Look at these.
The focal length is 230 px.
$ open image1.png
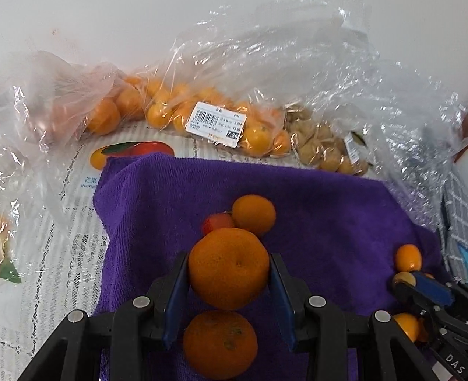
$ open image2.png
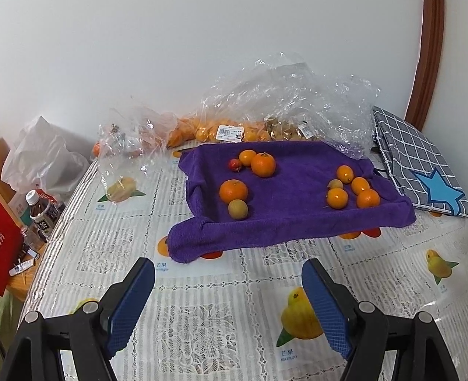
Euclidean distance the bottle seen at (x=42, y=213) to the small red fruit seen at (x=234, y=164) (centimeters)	41
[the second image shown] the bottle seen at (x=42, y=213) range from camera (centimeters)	34
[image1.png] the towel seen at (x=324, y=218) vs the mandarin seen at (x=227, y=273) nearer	mandarin
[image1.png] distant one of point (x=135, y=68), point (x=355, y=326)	point (x=135, y=68)
